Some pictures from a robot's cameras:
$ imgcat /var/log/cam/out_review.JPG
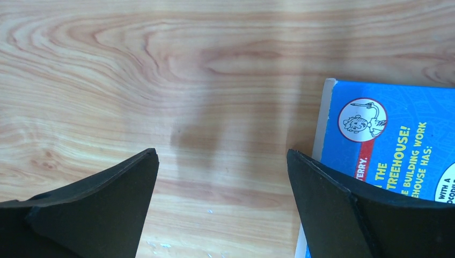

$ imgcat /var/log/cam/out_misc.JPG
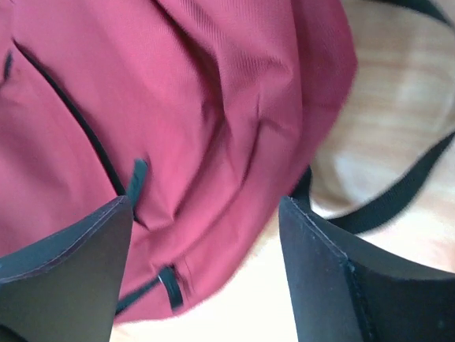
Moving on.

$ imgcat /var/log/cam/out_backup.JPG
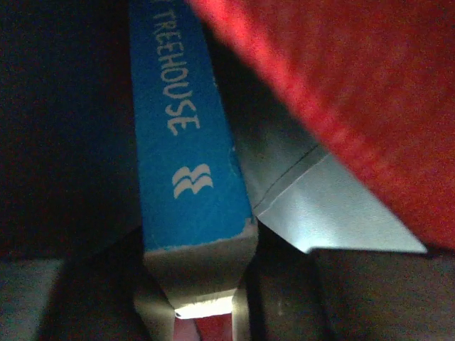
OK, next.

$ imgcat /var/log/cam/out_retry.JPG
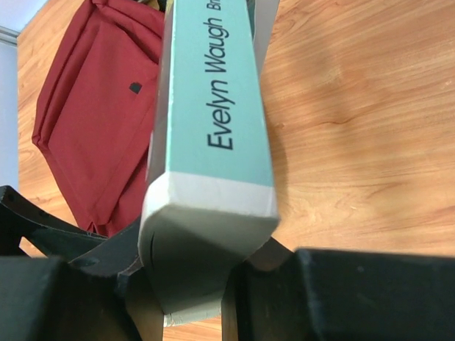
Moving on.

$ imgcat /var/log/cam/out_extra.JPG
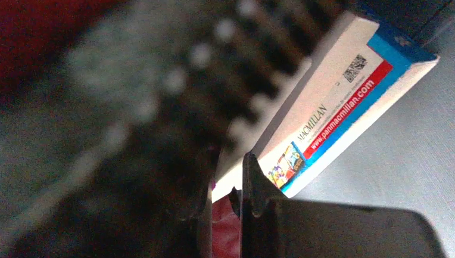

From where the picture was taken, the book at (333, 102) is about 12.4 cm away.
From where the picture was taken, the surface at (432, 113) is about 11.1 cm away.
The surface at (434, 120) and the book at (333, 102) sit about 4.2 cm from each other.
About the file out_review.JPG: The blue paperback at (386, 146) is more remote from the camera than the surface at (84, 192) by 4.3 cm.
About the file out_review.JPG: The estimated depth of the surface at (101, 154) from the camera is 18.2 cm.
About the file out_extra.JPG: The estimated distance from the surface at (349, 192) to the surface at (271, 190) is 8.7 cm.
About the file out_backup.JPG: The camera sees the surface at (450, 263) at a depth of 3.6 cm.
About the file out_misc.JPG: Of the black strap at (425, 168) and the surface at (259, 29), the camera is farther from the black strap at (425, 168).
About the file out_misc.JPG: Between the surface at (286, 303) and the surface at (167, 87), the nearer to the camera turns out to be the surface at (167, 87).
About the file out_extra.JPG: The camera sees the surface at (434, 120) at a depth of 11.1 cm.
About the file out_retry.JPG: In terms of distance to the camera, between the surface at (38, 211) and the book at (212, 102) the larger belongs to the surface at (38, 211).
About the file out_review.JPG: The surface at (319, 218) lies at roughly 10.8 cm from the camera.
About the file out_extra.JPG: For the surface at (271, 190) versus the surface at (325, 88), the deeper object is the surface at (325, 88).
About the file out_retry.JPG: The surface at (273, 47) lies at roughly 33.6 cm from the camera.
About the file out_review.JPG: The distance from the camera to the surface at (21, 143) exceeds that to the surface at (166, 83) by 3.9 cm.
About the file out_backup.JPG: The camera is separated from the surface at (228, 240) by 7.2 cm.
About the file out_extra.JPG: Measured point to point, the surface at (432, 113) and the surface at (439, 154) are 1.9 cm apart.
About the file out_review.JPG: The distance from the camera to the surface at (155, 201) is 18.1 cm.
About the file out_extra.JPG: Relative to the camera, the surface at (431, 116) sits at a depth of 11.2 cm.
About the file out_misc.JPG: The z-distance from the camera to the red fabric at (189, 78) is 18.6 cm.
